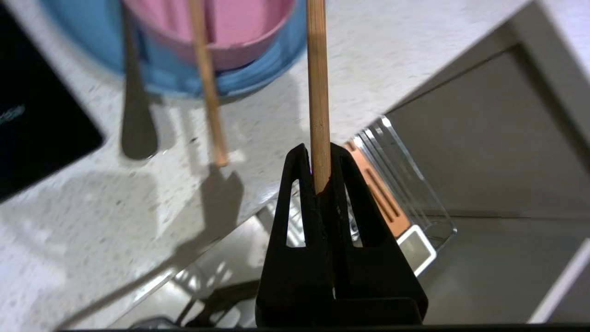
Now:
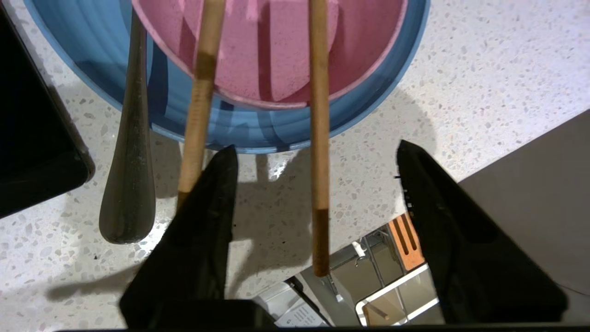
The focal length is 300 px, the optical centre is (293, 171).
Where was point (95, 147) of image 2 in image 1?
[105, 120]
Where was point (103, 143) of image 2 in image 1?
[111, 116]
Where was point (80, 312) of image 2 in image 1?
[112, 246]
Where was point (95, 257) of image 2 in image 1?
[117, 202]
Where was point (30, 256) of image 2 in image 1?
[68, 207]
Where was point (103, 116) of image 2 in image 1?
[107, 98]
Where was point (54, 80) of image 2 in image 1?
[68, 78]
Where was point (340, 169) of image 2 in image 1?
[293, 111]
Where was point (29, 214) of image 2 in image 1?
[63, 176]
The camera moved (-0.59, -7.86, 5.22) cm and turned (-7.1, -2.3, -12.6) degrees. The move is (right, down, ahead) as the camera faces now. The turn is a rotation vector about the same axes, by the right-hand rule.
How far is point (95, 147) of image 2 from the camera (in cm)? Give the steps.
In image 1: (105, 120)
Lens distortion: small
With the camera's turn undone = (105, 120) rotated by (7.1, 2.3, 12.6) degrees = (134, 43)
Disparity in y = 43 - 147 = -104 px
Pixels from centre = 43 - 171 = -128 px
Depth = (focal length * move down - pixels from centre * move ahead) / disparity = (300 * (-7.86) - (-128) * 5.22) / (-104) = (-2358 - (-668.16)) / (-104) = -1689.84 / (-104) = 16.2 cm
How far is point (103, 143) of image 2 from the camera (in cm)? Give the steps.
In image 1: (111, 116)
Lens distortion: small
With the camera's turn undone = (111, 116) rotated by (7.1, 2.3, 12.6) degrees = (141, 40)
Disparity in y = 40 - 143 = -103 px
Pixels from centre = 40 - 171 = -131 px
Depth = (focal length * move down - pixels from centre * move ahead) / disparity = (300 * (-7.86) - (-131) * 5.22) / (-103) = (-2358 - (-683.82)) / (-103) = -1674.18 / (-103) = 16.3 cm
